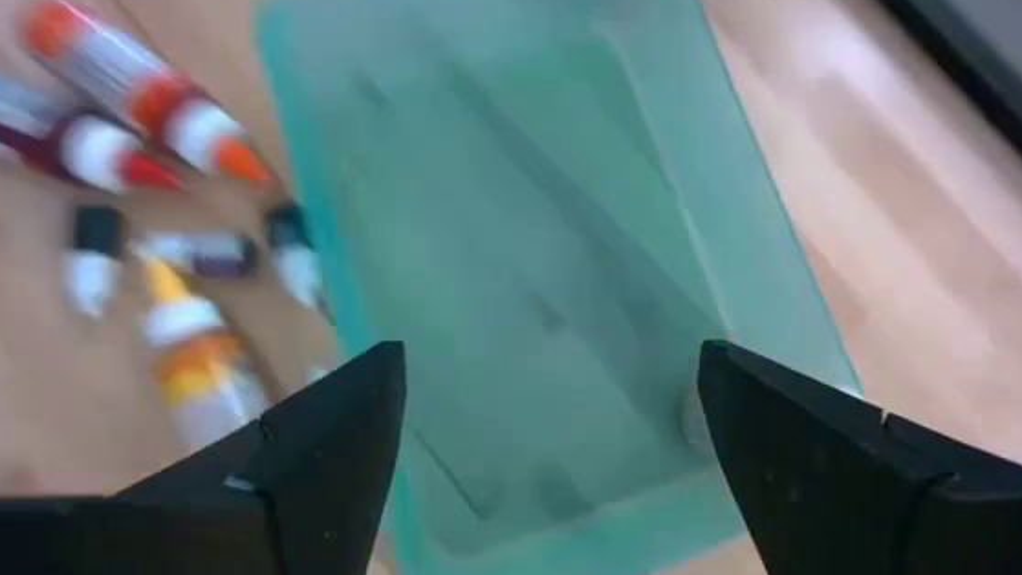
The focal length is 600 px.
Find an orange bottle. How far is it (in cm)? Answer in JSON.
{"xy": [83, 48], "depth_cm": 25.5}
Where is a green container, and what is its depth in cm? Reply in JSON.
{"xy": [552, 227], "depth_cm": 29.8}
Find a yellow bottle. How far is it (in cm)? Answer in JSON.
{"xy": [209, 383], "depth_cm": 23.2}
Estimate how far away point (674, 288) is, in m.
0.299
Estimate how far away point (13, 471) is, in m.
0.246
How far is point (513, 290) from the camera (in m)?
0.289
